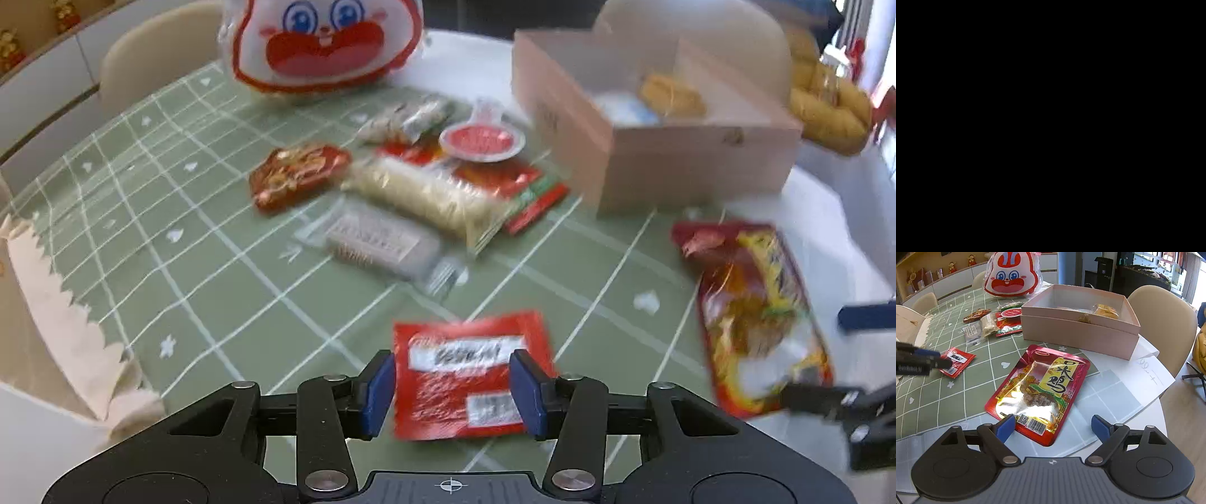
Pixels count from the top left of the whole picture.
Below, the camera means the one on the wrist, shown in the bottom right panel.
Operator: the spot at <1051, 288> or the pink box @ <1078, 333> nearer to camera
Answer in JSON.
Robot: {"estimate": "pink box @ <1078, 333>"}
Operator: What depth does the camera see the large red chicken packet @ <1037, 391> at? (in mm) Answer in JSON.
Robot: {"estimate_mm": 170}
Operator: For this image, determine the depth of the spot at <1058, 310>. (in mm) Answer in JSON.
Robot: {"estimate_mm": 202}
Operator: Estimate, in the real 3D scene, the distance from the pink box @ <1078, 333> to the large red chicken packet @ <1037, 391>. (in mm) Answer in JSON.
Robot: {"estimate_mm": 118}
